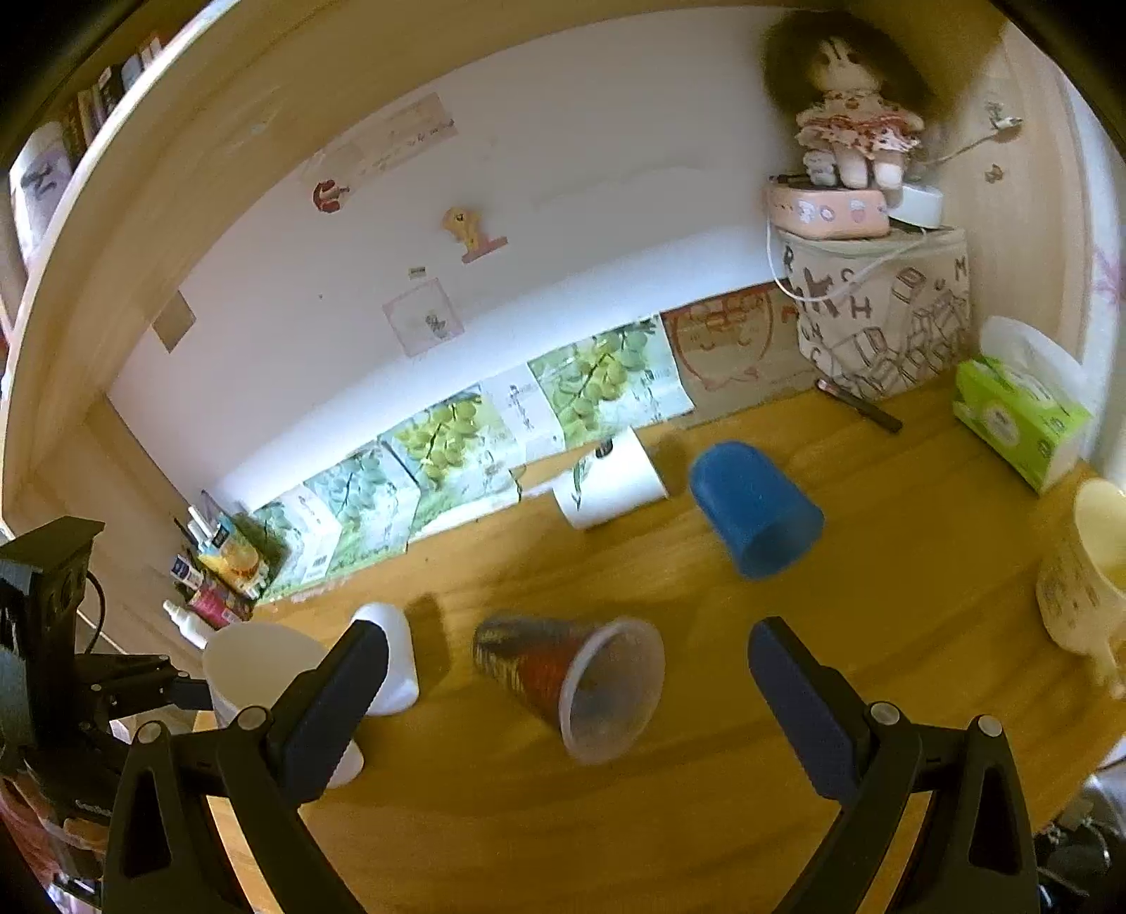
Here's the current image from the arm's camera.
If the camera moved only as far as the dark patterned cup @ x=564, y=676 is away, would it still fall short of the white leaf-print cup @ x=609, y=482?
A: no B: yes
B
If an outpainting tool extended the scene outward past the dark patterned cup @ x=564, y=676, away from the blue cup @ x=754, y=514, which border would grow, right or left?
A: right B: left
B
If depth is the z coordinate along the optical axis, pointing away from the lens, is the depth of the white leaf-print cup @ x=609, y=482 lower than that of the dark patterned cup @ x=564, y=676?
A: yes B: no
B
